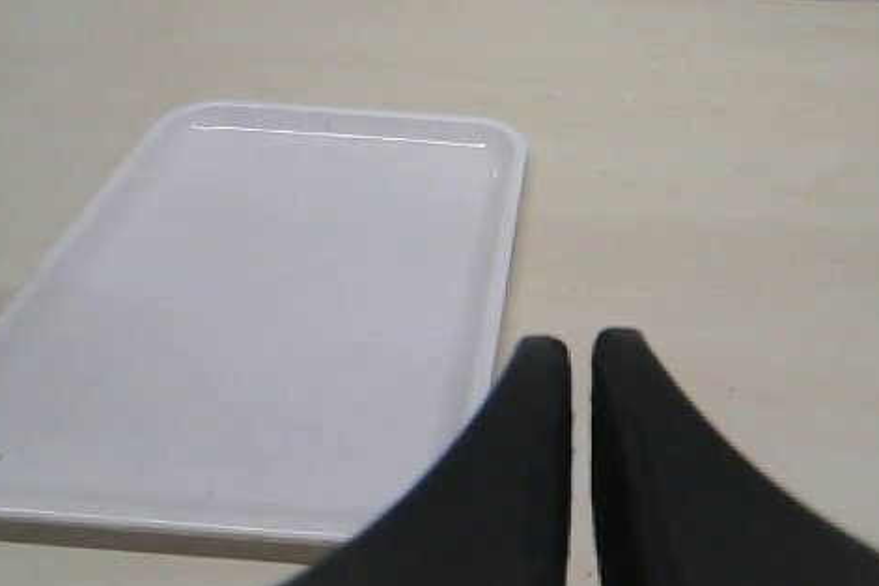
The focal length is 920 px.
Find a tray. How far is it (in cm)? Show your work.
Position in the image: (245, 351)
Opposite edges: (9, 304), (497, 339)
Apparent size = sqrt((497 - 9)^2 + (339 - 304)^2) = 489 px
True size: about 19.8 cm
Depth = focal length * true size / apparent size = 920 * 19.8 / 489 = 37.3 cm
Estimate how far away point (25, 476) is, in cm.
31.1
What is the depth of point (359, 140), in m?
0.49
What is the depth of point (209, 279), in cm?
40.0
